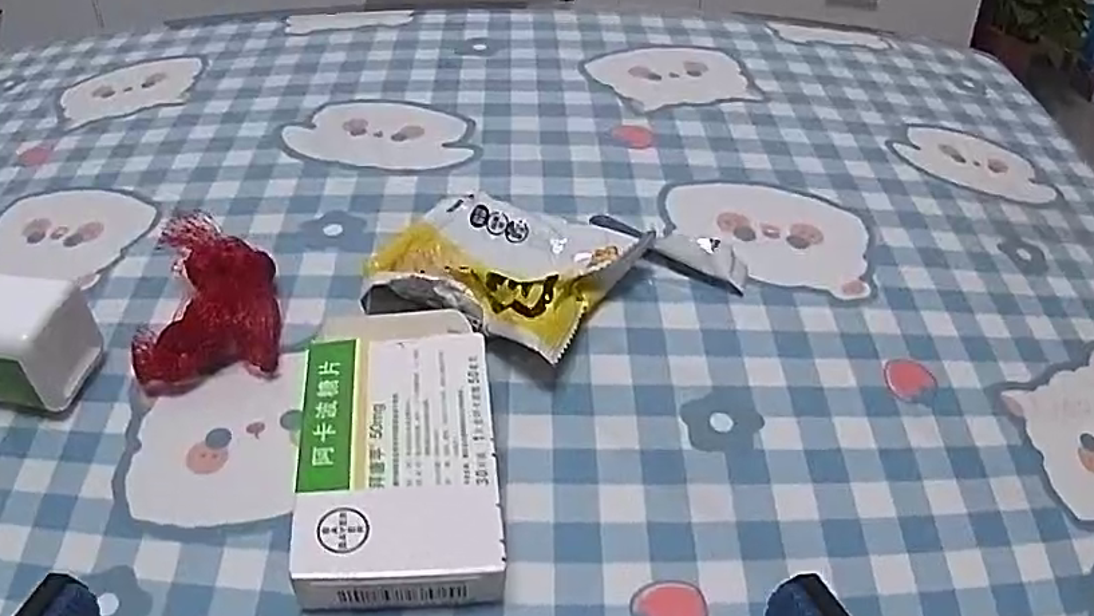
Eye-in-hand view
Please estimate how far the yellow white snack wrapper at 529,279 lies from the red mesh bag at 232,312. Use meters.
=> 0.114 m
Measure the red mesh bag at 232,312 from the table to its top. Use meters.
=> 0.028 m
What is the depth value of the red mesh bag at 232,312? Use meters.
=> 0.303 m
